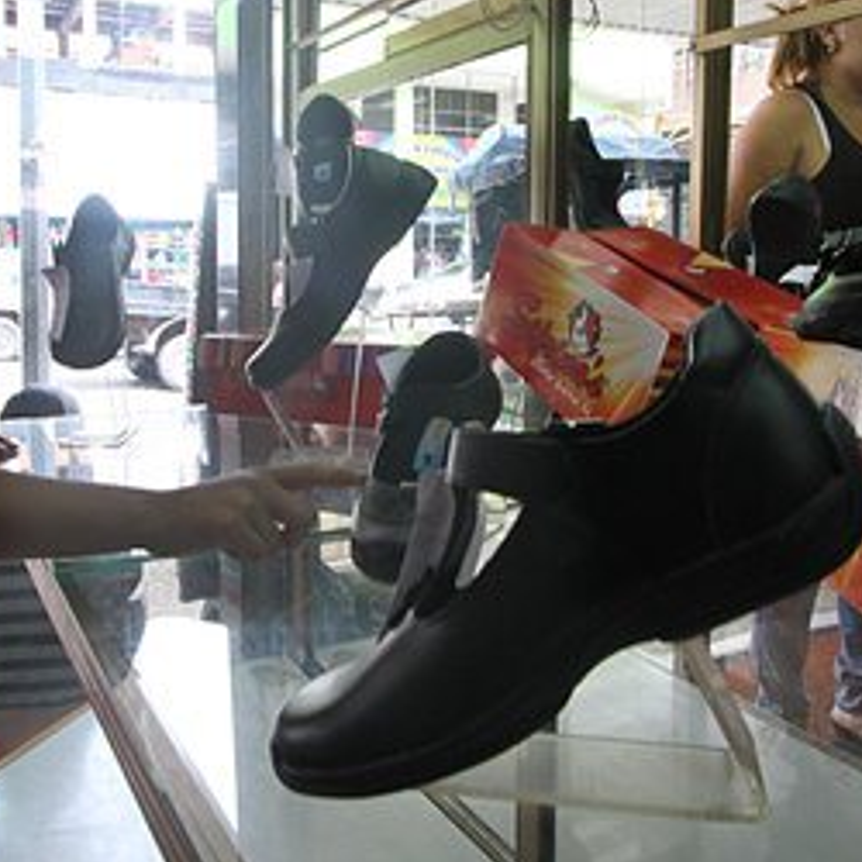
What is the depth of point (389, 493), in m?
0.50
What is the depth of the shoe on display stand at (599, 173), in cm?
58.9
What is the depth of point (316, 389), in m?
0.91
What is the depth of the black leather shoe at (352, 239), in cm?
73.9
